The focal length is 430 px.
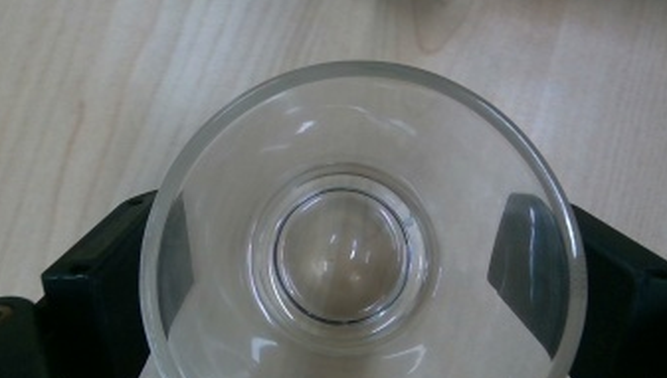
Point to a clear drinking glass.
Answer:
(349, 260)

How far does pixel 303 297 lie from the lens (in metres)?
0.13

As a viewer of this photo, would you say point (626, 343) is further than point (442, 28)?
No

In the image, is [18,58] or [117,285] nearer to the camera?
[117,285]

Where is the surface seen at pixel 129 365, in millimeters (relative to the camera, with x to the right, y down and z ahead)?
(-36, 31, 72)

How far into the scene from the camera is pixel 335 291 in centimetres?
13.6

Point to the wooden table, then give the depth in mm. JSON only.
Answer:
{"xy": [4, 82], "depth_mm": 170}

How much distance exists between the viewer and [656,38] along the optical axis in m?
0.17

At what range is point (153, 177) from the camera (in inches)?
6.53

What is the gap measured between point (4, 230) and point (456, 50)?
19.5 cm

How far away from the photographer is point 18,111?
6.63 inches

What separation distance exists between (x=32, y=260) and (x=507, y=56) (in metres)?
0.20

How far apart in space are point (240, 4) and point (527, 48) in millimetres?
115

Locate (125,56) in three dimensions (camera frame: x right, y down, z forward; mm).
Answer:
(-86, -55, 172)

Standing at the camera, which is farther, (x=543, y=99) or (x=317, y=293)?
(x=543, y=99)

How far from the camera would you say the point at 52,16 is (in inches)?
6.82

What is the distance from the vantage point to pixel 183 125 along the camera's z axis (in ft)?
0.55

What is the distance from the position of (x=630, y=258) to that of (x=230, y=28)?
0.510 ft

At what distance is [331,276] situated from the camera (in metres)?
0.14
